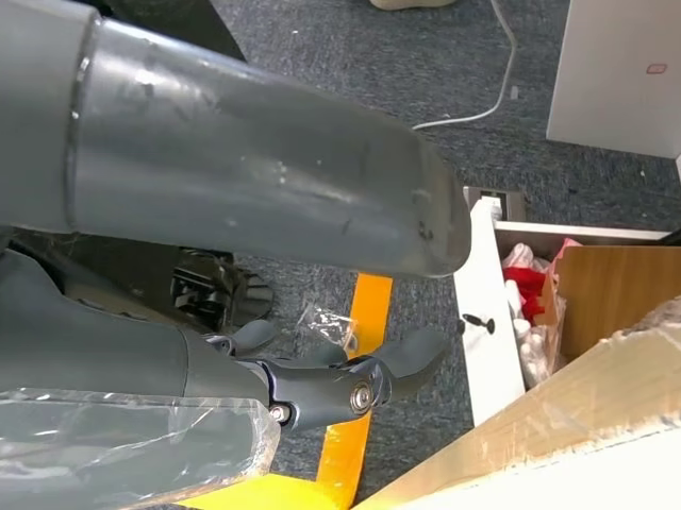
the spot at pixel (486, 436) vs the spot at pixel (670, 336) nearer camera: The spot at pixel (670, 336)
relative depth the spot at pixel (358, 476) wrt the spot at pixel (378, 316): -11.5 cm
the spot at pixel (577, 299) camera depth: 58.2 cm
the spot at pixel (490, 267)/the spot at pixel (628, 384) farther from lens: The spot at pixel (490, 267)
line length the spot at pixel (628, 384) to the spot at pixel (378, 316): 69.9 cm
